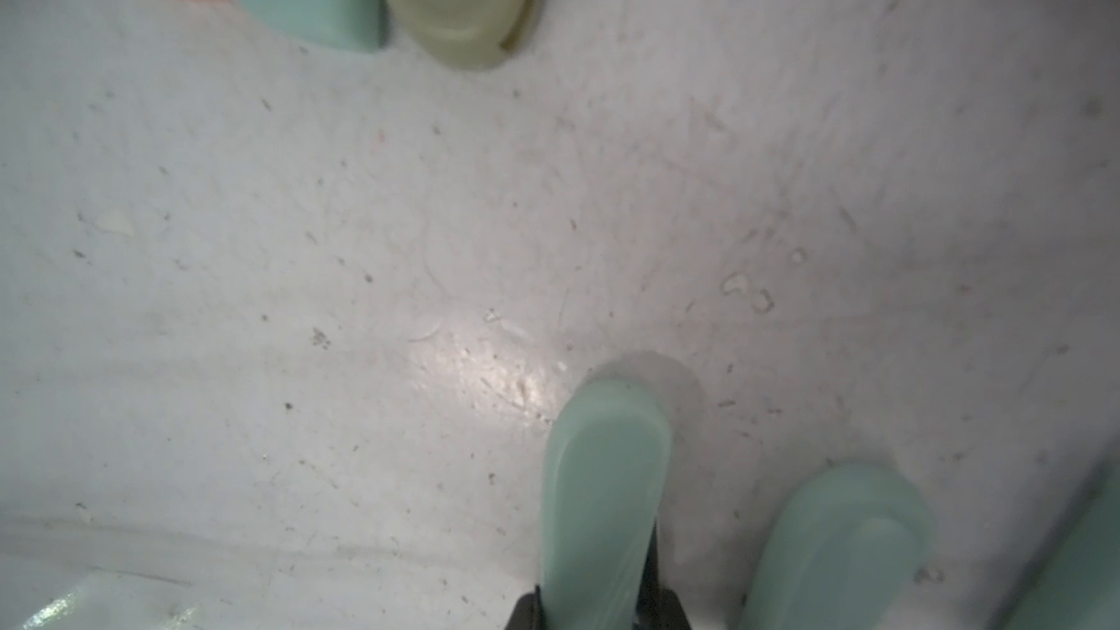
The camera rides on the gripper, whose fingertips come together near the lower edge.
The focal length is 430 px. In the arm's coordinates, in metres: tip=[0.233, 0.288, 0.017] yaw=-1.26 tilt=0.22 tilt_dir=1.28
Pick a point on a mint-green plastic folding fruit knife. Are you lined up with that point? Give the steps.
Mint-green plastic folding fruit knife: pixel (602, 507)
Where the gripper would land: (602, 617)
Gap right in the image: about 0.002 m
Gap up in the image: about 0.032 m
Image right, in the arm's axes = (cos(yaw), sin(yaw)) = (cos(-1.26), sin(-1.26)) = (0.306, -0.952)
Image up, in the arm's axes = (-sin(yaw), cos(yaw)) = (0.952, 0.306)
Move = gap right * image right + gap up * image up = 0.002 * (0.306, -0.952) + 0.032 * (0.952, 0.306) = (0.031, 0.008) m
Goal = tip + move = (0.233, 0.288) + (0.031, 0.008) = (0.264, 0.296) m
Length of the move = sqrt(0.031^2 + 0.008^2) = 0.032 m
Lined up (within 0.02 m)? 0.032 >= 0.02, so no
